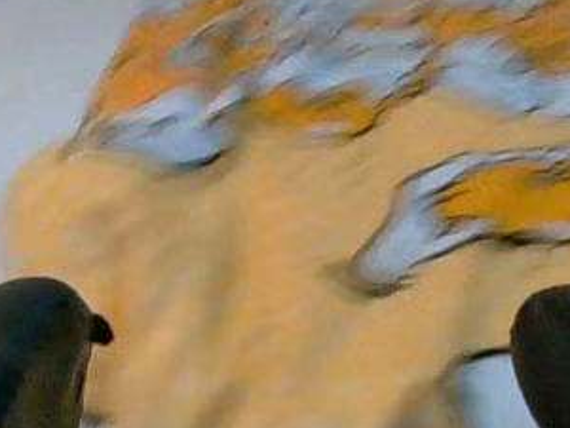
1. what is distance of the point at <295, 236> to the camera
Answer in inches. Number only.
18
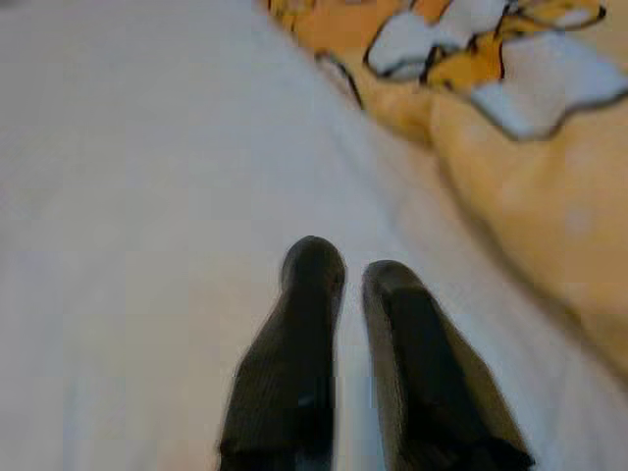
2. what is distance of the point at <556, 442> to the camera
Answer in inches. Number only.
6
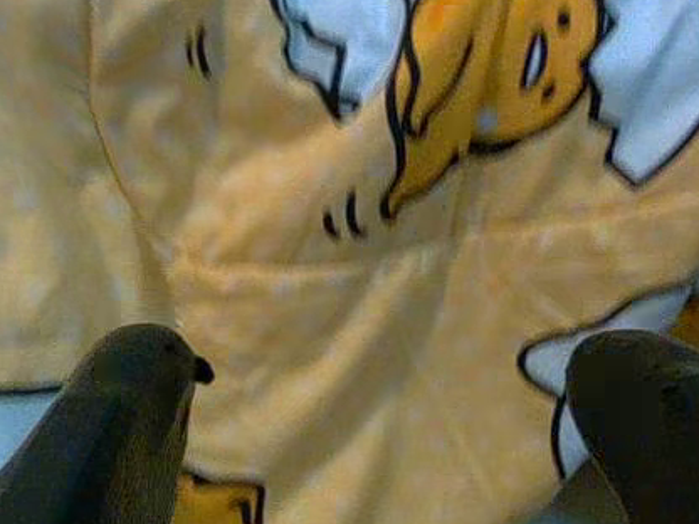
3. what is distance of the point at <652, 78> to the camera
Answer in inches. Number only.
14
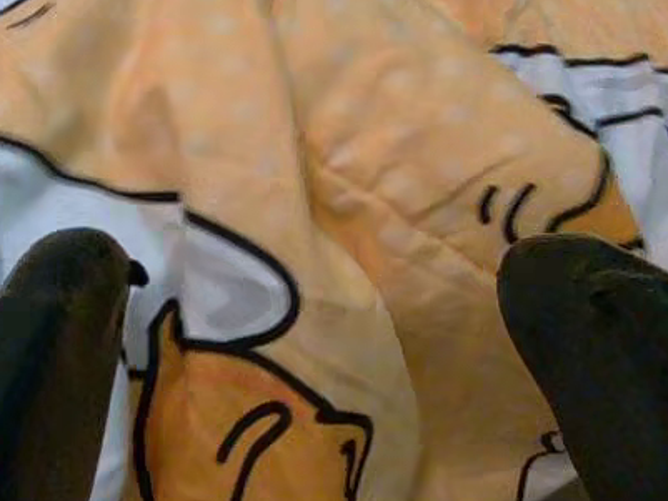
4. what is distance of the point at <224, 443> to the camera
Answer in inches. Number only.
11
